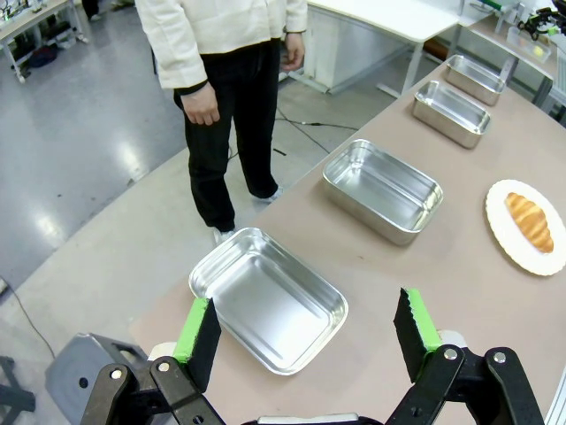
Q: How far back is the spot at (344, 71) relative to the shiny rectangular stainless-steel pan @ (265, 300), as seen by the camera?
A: 1676 mm
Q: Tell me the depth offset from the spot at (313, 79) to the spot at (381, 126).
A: -1563 mm
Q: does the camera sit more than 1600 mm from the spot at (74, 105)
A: Yes
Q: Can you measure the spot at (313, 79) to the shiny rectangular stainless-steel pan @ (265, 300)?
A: 2126 mm
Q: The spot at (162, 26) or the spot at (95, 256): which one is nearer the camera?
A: The spot at (162, 26)
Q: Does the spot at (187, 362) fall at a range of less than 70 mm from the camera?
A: No
